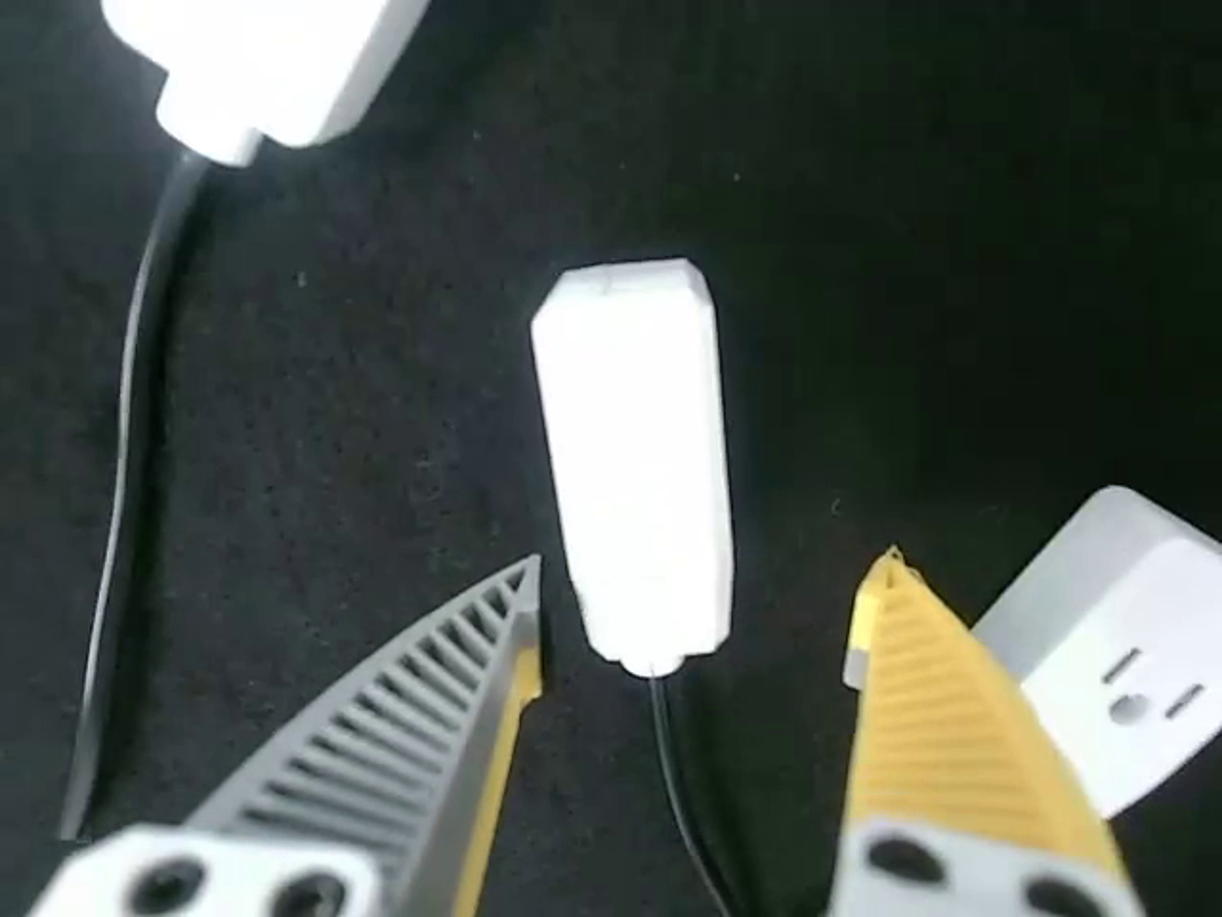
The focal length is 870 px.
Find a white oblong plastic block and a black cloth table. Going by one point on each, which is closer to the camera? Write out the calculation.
White oblong plastic block: at (634, 447), depth ≈ 10.3 cm
Black cloth table: at (915, 230), depth ≈ 12.3 cm
Compare the depths: 10.3 < 12.3
Closer to the camera: white oblong plastic block
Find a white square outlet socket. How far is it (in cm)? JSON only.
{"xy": [1119, 667], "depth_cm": 12.7}
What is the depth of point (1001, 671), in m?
0.104
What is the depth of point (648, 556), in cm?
10.7
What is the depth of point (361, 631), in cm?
15.1
